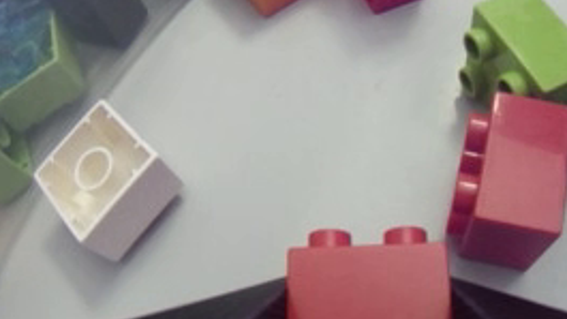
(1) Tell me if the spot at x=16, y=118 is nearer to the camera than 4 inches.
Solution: no
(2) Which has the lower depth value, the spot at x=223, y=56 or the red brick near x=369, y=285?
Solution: the red brick near x=369, y=285
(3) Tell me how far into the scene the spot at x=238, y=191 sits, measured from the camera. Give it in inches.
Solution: 5.5 inches
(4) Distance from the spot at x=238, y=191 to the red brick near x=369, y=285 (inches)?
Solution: 2.4 inches
